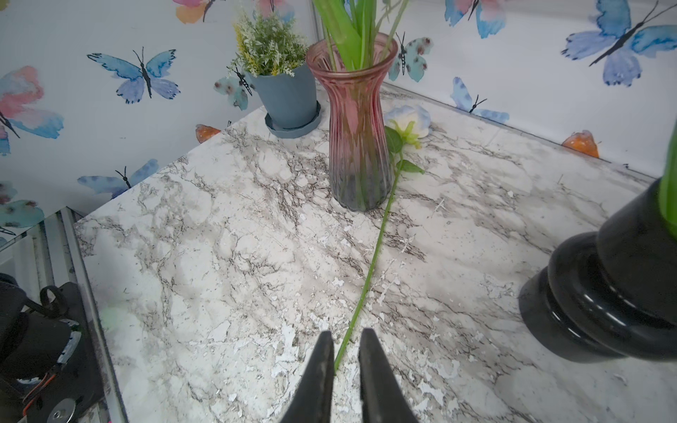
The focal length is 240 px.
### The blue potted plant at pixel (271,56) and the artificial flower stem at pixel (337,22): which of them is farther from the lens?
The blue potted plant.

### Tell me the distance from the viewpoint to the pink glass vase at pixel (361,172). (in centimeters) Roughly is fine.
Approximately 33 centimeters.

